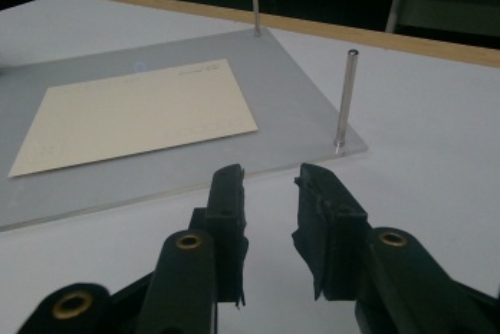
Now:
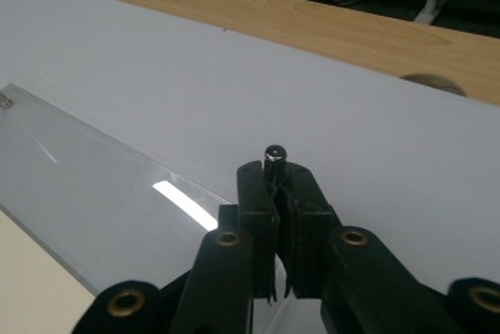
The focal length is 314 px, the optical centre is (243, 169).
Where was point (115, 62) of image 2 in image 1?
[170, 33]
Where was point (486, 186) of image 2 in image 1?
[365, 69]
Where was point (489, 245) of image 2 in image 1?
[363, 84]
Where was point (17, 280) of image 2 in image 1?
[140, 100]
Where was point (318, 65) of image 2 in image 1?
[288, 34]
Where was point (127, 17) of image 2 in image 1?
[172, 16]
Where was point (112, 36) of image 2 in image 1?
[165, 24]
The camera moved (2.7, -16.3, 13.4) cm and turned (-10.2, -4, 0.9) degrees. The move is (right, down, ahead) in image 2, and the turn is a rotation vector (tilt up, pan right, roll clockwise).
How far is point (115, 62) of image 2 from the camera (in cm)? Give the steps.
In image 1: (170, 33)
Lens distortion: small
Corrected for the turn = (170, 33) rotated by (10.2, 4, -0.9) degrees = (184, -36)
Parallax in y = -36 − 62 = -98 px
Pixels from centre = -36 − 169 = -205 px
Depth = (focal length × move down − pixels from centre × move ahead) / parallax = (314 × (-16.3) − (-205) × 13.4) / (-98) = (-5118.2 − (-2747)) / (-98) = -2371.2 / (-98) = 24.2 cm
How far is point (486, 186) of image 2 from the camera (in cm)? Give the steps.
In image 1: (365, 69)
Lens distortion: small
Corrected for the turn = (365, 69) rotated by (10.2, 4, -0.9) degrees = (400, -4)
Parallax in y = -4 − 186 = -190 px
Pixels from centre = -4 − 169 = -173 px
Depth = (focal length × move down − pixels from centre × move ahead) / parallax = (314 × (-16.3) − (-173) × 13.4) / (-190) = (-5118.2 − (-2318.2)) / (-190) = -2800 / (-190) = 14.7 cm
